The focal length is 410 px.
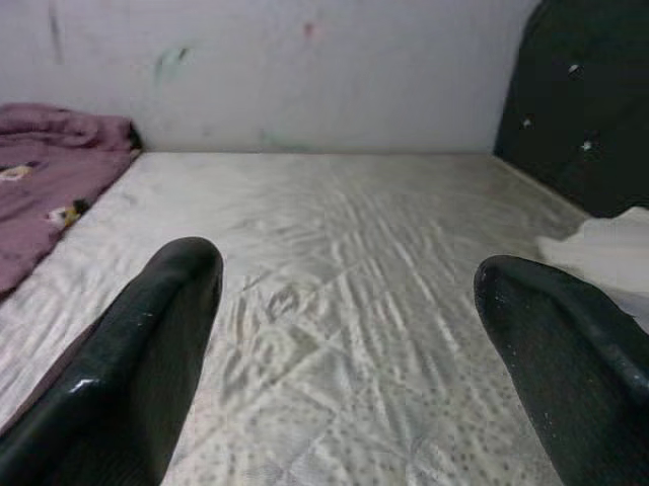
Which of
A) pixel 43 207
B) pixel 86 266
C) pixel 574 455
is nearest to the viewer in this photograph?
pixel 574 455

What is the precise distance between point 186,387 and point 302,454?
1.462 ft

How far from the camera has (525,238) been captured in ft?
3.176

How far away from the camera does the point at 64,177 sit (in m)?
1.045

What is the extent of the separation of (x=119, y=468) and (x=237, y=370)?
544 millimetres

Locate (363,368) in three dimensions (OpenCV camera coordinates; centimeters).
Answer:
(5.2, 18.2, 59.3)

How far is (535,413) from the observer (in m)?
0.082

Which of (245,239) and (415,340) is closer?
(415,340)

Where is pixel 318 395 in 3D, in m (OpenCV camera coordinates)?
(-0.011, 0.204, 0.546)

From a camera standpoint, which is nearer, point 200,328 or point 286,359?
point 200,328

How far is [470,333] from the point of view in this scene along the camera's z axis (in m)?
0.669

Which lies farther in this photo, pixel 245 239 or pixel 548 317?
pixel 245 239

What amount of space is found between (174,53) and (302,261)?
0.844 meters

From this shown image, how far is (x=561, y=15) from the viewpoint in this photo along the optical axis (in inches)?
46.19

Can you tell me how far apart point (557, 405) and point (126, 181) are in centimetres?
122.1

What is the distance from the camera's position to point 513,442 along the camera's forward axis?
500 mm

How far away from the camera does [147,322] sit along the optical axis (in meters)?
0.066

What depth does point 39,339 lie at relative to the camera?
0.613 metres

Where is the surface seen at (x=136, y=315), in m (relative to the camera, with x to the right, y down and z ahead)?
(-0.031, 0.012, 0.067)

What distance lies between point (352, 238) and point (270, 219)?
0.674 feet

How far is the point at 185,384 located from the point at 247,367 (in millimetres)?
529

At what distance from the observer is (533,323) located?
80 millimetres

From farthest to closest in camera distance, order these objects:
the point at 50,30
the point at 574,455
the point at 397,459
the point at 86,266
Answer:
1. the point at 50,30
2. the point at 86,266
3. the point at 397,459
4. the point at 574,455
